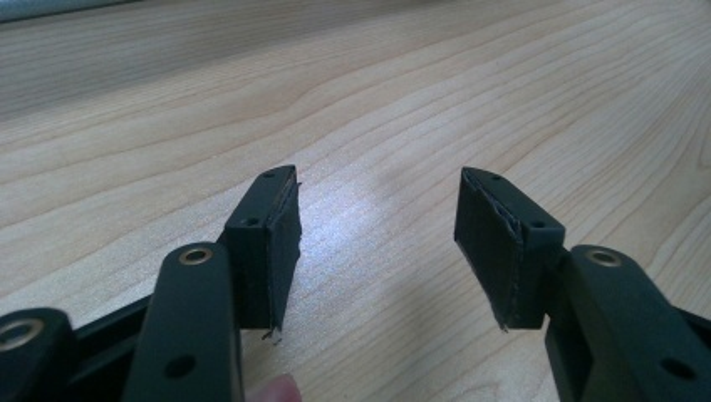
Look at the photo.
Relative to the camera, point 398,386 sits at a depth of 107 millimeters.
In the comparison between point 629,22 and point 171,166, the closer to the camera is point 171,166.
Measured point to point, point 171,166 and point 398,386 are 100 millimeters apart.
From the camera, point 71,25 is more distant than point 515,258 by 63 millimeters.
